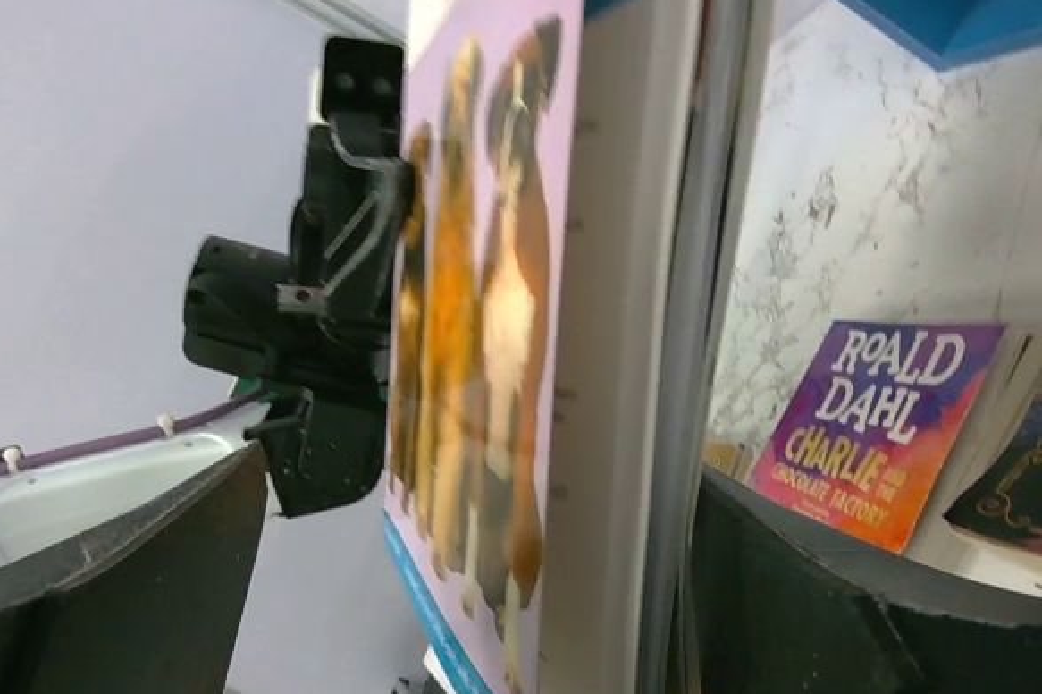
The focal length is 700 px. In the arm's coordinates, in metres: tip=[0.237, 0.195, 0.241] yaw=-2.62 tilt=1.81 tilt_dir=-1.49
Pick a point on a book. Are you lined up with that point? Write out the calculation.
Book: pixel (901, 410)
Spot straight below the gripper: (462, 466)
Offset right in the image ≈ 0.049 m
Offset up in the image ≈ 0.151 m
Image right, in the arm's axes = (cos(yaw), sin(yaw)) = (cos(-2.62), sin(-2.62)) = (-0.867, -0.498)
Image up, in the arm's axes = (-sin(yaw), cos(yaw)) = (0.498, -0.867)
Move = offset right * image right + offset up * image up = 0.049 * (-0.867, -0.498) + 0.151 * (0.498, -0.867) = (0.033, -0.155) m
New position = tip + move = (0.237, 0.195) + (0.033, -0.155) = (0.270, 0.040) m
Length of the move = sqrt(0.033^2 + (-0.155)^2) = 0.158 m
Lined up (within 0.02 m)? 0.158 >= 0.02, so no
